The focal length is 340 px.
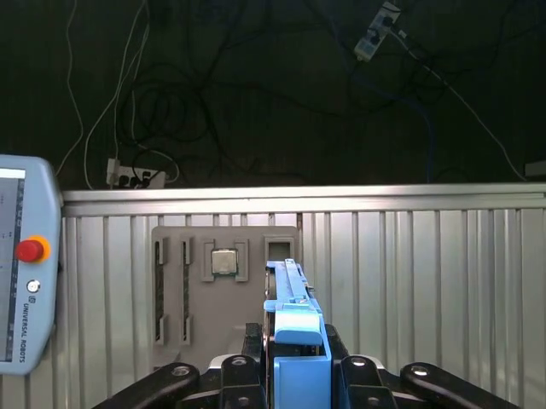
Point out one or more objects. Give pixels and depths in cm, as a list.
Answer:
- counter [426, 290]: 48.3 cm
- disk [289, 294]: 16.9 cm
- small square silver processor chip [223, 262]: 46.0 cm
- fixture plate [171, 290]: 47.0 cm
- teach pendant [26, 265]: 44.5 cm

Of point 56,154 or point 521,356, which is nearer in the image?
point 521,356

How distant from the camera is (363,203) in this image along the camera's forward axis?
0.482 metres

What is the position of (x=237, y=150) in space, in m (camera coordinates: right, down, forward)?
(-0.137, -0.227, 1.304)

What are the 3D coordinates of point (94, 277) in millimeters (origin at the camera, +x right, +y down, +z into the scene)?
(-256, 98, 480)

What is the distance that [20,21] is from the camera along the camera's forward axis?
4.307 ft

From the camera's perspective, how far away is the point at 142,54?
1303mm

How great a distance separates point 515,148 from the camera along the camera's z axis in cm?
131.5

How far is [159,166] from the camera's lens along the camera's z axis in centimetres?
130.6

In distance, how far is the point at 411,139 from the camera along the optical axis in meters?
1.311

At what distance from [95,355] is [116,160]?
975 mm

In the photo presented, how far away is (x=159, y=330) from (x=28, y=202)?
24.4 cm

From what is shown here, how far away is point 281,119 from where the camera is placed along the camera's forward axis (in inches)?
51.31

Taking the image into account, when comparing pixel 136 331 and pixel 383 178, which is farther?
pixel 383 178

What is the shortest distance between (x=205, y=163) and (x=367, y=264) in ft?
3.114

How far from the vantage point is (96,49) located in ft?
4.289

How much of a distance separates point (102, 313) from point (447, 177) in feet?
4.201
